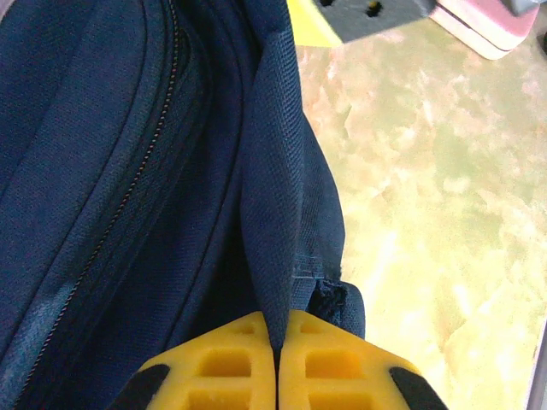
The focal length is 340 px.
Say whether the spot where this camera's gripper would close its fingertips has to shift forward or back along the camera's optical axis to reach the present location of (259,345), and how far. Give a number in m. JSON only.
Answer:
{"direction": "back", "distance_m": 0.024}

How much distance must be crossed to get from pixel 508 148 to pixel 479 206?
2.62 inches

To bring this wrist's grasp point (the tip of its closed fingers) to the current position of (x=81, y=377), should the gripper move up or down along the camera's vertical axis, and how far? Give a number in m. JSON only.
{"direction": "down", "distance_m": 0.023}

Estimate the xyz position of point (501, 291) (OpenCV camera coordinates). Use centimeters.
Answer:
(17.8, 6.8, 25.9)

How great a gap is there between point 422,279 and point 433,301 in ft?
0.056

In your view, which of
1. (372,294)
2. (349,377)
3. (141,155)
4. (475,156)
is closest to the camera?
(349,377)

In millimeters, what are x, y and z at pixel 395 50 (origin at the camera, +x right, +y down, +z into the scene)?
(105, -132, 287)

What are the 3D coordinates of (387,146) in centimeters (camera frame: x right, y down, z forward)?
(9.0, -4.6, 26.4)

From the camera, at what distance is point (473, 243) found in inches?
10.36

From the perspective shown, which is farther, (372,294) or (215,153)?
(372,294)

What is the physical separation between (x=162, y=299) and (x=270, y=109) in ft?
0.214

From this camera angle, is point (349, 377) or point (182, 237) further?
point (182, 237)

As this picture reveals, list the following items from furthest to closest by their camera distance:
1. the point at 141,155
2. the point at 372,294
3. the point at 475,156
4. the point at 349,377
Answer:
the point at 475,156 → the point at 372,294 → the point at 141,155 → the point at 349,377

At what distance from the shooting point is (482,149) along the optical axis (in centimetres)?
28.5

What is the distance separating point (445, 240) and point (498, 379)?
106 millimetres

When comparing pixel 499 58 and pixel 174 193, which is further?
pixel 499 58

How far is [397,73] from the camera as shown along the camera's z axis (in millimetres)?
282

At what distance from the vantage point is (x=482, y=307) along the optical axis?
0.253 metres

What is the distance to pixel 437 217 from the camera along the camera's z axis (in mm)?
261

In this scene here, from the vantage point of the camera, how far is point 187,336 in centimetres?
10.0

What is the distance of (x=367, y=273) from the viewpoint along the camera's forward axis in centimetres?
23.8

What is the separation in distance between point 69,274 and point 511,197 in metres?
0.321

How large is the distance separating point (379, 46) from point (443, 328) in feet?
0.757

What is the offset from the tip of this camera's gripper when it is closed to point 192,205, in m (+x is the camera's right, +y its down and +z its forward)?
(-0.026, -0.030, 0.009)

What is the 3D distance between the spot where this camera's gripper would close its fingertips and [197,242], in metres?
0.031

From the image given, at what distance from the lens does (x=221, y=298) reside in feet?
0.351

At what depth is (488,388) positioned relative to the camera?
0.787ft
